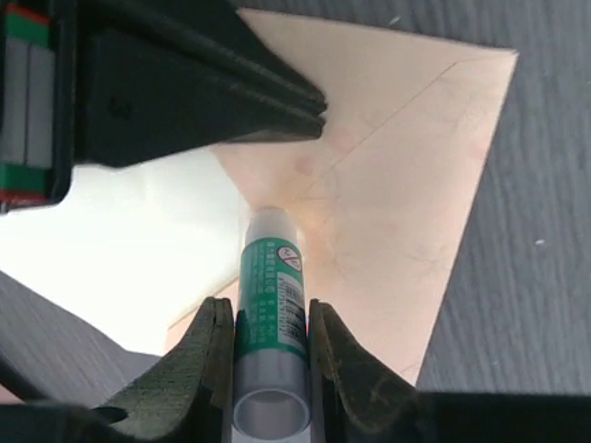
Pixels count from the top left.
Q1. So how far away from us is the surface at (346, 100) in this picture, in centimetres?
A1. Approximately 15.3 cm

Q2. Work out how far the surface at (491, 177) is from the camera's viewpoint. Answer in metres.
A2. Approximately 0.152 m

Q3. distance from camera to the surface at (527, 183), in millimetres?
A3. Approximately 150 mm

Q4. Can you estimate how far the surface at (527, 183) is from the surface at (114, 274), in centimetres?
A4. Approximately 16.4 cm

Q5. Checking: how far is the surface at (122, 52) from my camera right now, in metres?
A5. Approximately 0.095 m

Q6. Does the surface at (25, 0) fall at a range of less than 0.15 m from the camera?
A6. Yes

